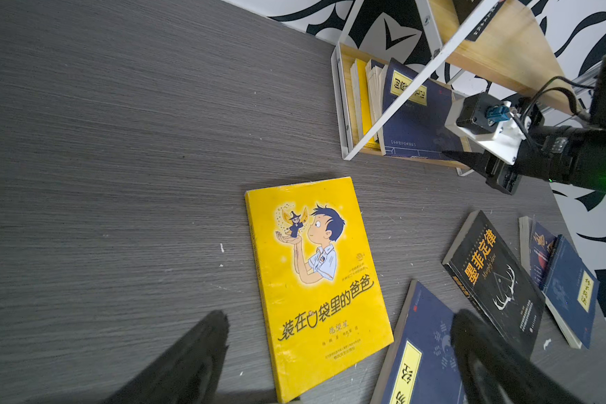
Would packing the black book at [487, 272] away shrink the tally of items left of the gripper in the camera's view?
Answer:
no
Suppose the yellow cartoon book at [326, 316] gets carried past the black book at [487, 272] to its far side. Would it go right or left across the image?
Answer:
right
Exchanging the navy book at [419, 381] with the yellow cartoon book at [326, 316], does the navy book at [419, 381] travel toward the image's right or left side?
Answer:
left
